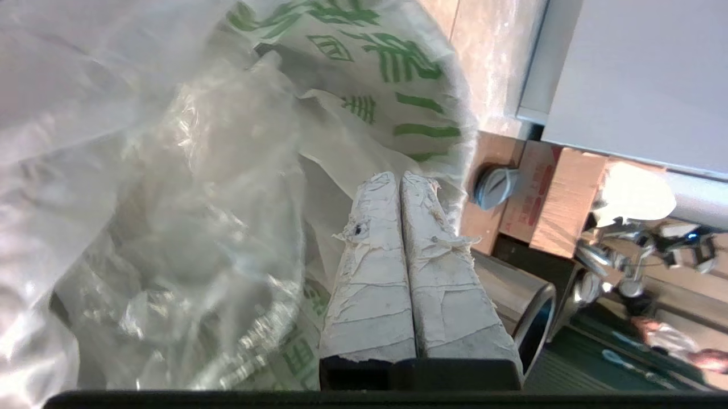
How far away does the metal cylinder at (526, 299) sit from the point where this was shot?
47.7cm
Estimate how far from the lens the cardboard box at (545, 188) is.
103.9cm
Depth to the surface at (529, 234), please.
108.1cm
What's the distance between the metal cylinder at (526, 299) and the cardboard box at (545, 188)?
66.0cm
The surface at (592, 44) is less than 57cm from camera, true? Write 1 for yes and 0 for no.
0
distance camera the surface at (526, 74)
95.2cm
